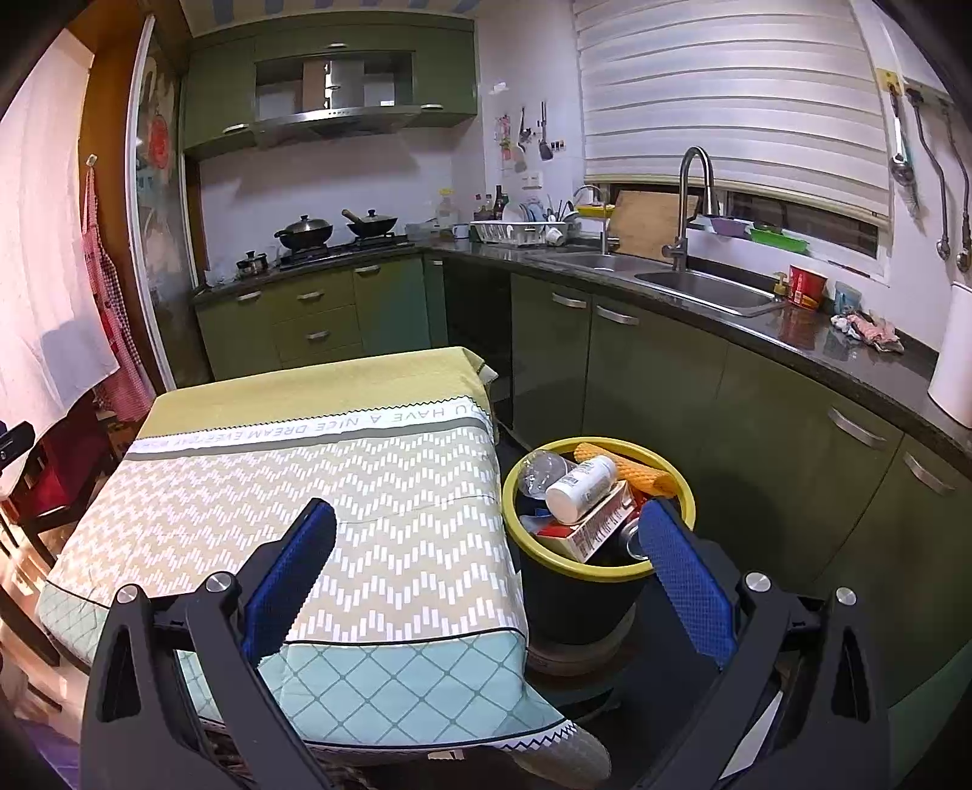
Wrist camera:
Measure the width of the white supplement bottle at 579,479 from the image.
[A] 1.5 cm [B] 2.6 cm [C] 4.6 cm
[C] 4.6 cm
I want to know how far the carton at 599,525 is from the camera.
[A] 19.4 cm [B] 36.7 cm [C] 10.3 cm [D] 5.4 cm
[B] 36.7 cm
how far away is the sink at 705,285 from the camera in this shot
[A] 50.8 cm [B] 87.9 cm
[B] 87.9 cm
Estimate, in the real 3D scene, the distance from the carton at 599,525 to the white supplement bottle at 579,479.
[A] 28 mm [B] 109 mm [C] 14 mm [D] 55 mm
[D] 55 mm
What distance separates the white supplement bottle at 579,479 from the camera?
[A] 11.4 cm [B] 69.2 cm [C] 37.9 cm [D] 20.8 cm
[C] 37.9 cm
